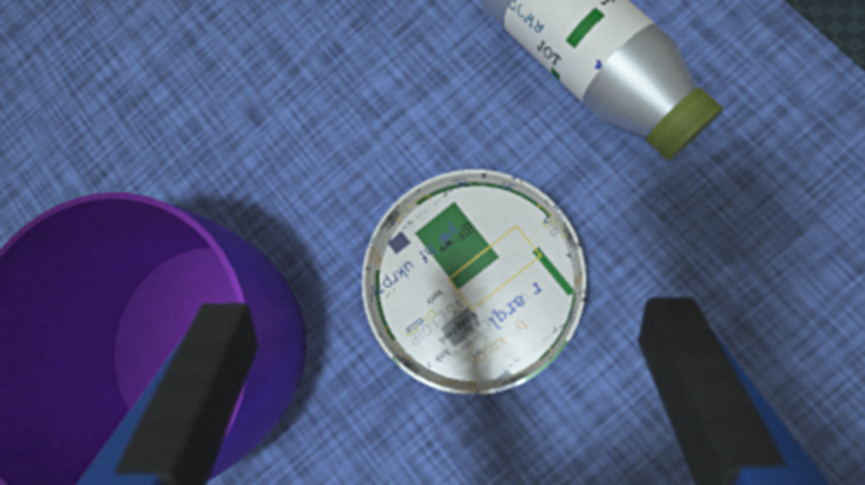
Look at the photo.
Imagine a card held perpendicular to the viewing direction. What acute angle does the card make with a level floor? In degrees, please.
14

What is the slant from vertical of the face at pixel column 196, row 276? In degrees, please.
90

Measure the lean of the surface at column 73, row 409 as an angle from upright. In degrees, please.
9

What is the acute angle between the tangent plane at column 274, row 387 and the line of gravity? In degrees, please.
3

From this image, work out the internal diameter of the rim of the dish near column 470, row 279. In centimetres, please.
10

